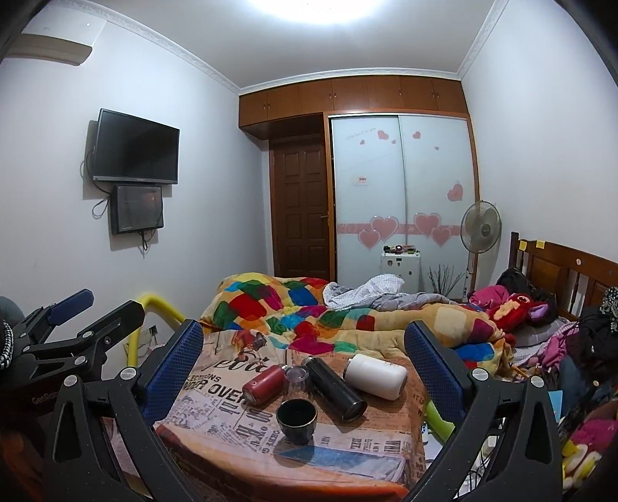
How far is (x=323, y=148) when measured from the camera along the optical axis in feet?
9.547

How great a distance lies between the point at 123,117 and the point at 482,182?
295.5cm

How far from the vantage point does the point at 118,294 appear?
1.101 metres

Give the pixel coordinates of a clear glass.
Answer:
[296, 379]

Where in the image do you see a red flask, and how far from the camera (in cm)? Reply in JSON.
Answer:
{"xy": [263, 384], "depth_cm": 47.3}

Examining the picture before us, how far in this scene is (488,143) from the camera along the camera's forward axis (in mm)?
1551

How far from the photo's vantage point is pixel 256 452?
0.329m

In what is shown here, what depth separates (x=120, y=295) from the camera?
1112mm

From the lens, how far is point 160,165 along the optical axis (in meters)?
1.353

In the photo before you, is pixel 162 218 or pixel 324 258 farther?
pixel 324 258

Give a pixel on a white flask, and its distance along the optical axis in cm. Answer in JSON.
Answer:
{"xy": [376, 375], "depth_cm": 45.6}

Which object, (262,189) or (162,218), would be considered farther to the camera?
(262,189)

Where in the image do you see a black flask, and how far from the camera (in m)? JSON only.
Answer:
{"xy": [333, 388], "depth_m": 0.447}

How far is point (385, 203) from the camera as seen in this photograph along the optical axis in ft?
7.350

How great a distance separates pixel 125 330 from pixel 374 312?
992 millimetres

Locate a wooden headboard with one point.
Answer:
(560, 266)

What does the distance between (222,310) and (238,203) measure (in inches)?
70.17

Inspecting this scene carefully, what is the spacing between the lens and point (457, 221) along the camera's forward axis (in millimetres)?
2043

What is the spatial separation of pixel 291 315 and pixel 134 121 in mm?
1534

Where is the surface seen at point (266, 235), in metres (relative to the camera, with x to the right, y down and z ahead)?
(-0.589, -0.213, 3.283)

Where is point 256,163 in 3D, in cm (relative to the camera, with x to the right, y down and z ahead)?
(-68.6, -115.9, 296.1)

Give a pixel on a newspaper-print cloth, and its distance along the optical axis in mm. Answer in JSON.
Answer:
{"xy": [216, 422], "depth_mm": 400}
